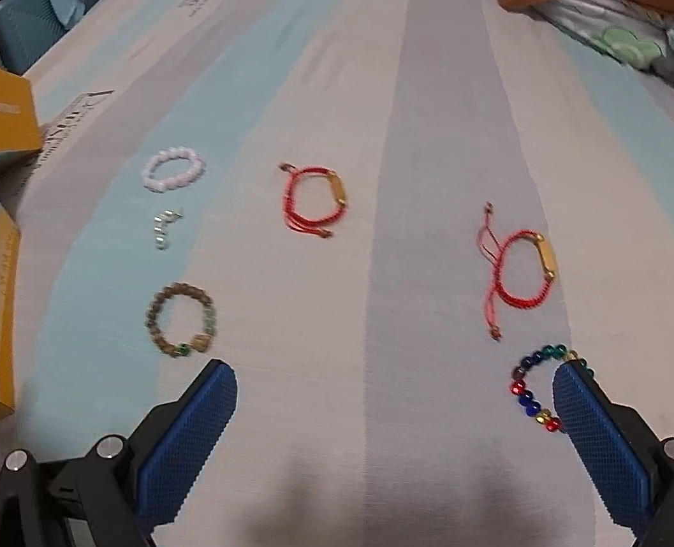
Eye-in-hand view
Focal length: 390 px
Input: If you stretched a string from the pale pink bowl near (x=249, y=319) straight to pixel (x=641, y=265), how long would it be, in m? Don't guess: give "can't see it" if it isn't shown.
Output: can't see it
Input: What's the as-the-crow-flies distance from pixel (x=453, y=220) to pixel (x=460, y=200), in m?
Output: 0.03 metres.
Input: is pixel (x=375, y=442) more distant from the lens than pixel (x=302, y=303)
Reply YES or NO.
Output: NO.
Input: How far into the scene is the bed near (x=440, y=52), counting from the camera, in m? Don't guess: give "can't see it" if it isn't shown.
Output: 0.51 metres.
